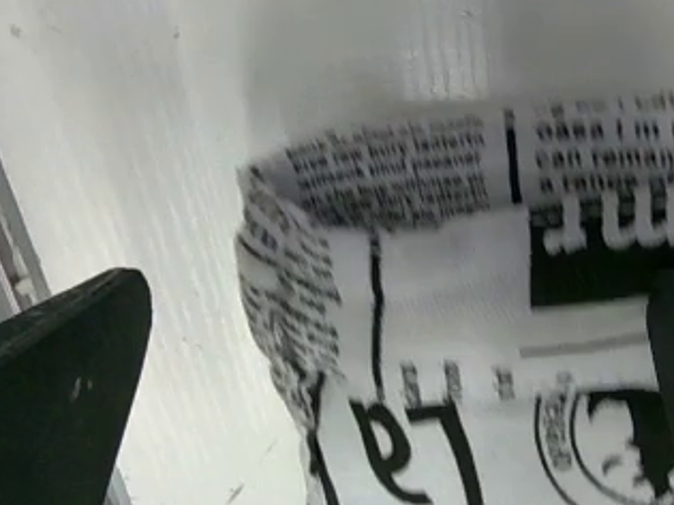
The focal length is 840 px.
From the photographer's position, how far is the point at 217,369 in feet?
0.725

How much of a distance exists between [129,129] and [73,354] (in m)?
0.081

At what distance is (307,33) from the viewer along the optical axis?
17.0cm

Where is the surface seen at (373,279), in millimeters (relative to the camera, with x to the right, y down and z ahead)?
(7, 5, 153)

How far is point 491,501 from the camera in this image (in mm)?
166

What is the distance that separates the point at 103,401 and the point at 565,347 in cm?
7.9

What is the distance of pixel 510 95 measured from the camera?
0.532ft

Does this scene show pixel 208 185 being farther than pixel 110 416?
Yes

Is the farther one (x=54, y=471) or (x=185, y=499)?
(x=185, y=499)

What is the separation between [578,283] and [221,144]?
0.087 meters

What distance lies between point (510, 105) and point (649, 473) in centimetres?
7.5

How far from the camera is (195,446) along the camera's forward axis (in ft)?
0.778

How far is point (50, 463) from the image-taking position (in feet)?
0.395

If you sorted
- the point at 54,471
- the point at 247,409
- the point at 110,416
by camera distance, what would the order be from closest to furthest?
the point at 54,471, the point at 110,416, the point at 247,409

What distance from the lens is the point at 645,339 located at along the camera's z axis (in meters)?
0.145

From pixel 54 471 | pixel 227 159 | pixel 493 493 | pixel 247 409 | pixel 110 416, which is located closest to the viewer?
pixel 54 471

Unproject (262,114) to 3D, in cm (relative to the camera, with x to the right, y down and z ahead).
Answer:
(-1.6, -3.0, 18.2)

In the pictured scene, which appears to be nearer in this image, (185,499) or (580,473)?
(580,473)

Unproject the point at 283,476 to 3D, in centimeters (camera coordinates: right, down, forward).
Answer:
(-1.4, 6.0, 23.2)

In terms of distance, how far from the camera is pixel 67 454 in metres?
0.126

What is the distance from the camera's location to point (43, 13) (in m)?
0.188

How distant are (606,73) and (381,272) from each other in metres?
0.057

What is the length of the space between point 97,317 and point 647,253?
9.1 cm
